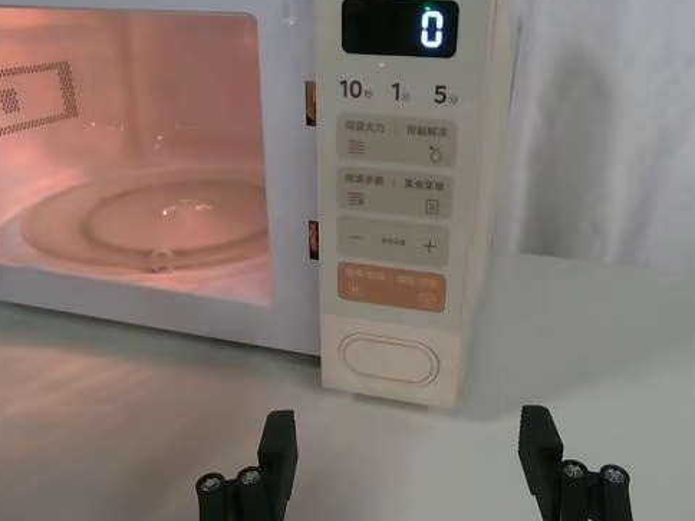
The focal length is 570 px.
deeper object, point (x=115, y=264) vs point (x=542, y=177) = Point (x=542, y=177)
point (x=142, y=442) observed depth = 32.5cm
camera range to point (x=196, y=198) = 53.0cm
point (x=378, y=481) depth from viewpoint = 29.9cm
point (x=520, y=320) z distance from camera = 43.7cm
sensor-to-point (x=104, y=449) distance = 32.0cm
point-to-point distance point (x=378, y=481)–point (x=142, y=442) = 13.3cm
